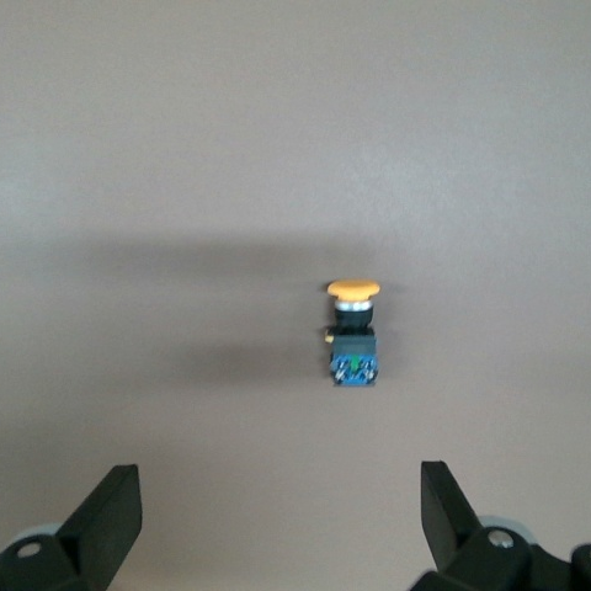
Horizontally speaking, is the button located at column 352, row 333 right of the tool tip? -> Yes
How far in front of the tool tip does the button located at column 352, row 333 sit along the tool axis, ignoring sideways offset (mm)? A rough figure will do. -> 204 millimeters
In the end effector frame, what up/down move lines me up with the button located at column 352, row 333 (mm)? A rough figure will do. -> 9 millimeters up
